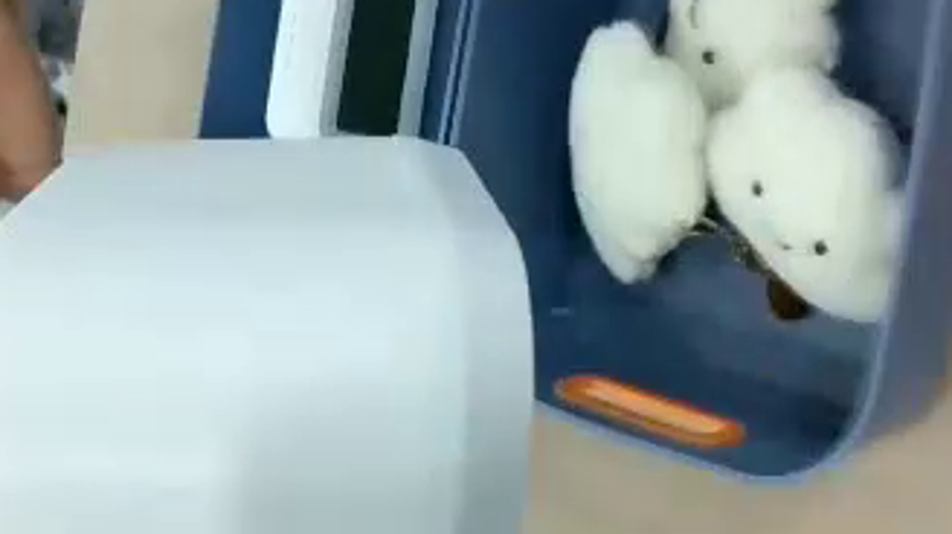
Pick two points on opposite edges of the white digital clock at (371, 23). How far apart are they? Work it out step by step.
Physical size ≈ 7.9 cm
Edges: (282, 10), (431, 32)
Apparent size = √((431 − 282)² + (32 − 10)²) = 151 px
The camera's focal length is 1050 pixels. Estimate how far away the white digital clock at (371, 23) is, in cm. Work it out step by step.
Depth = focal length × physical size ÷ apparent size = 1050 × 7.9 ÷ 151 = 54.9 cm
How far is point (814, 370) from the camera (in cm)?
39.2
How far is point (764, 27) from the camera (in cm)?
36.1
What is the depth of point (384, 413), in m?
0.079
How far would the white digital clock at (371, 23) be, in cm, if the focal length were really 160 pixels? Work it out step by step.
Depth = focal length × physical size ÷ apparent size = 160 × 7.9 ÷ 151 = 8.4 cm
